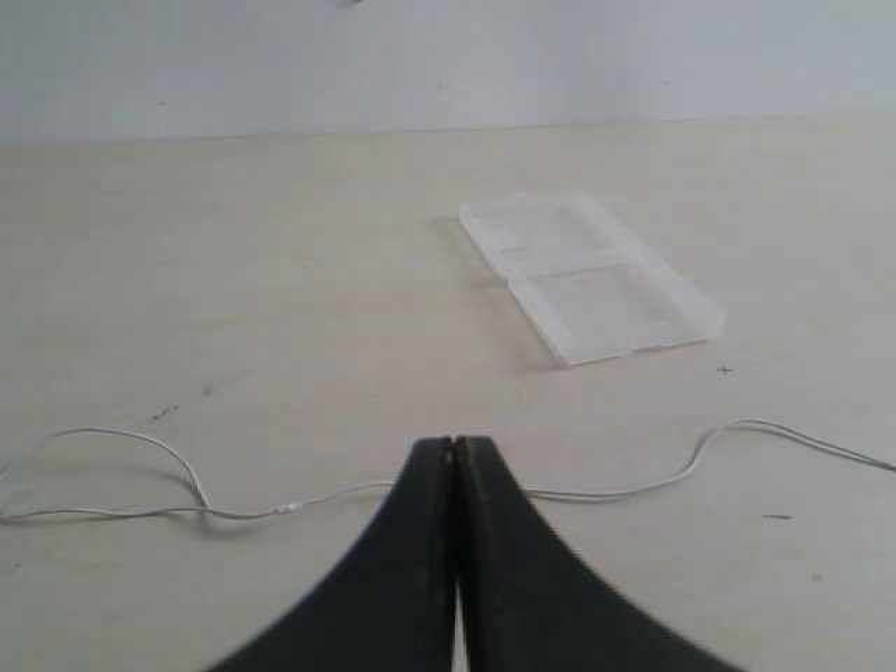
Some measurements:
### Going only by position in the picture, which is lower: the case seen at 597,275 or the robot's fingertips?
The robot's fingertips are lower in the picture.

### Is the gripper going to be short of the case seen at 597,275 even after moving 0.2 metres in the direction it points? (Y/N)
Y

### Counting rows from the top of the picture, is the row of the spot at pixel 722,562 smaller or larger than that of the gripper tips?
The row number is larger for the spot at pixel 722,562.

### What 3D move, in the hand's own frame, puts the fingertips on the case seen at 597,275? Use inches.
Move 4.2 inches right, 3.2 inches down and 14.5 inches forward.

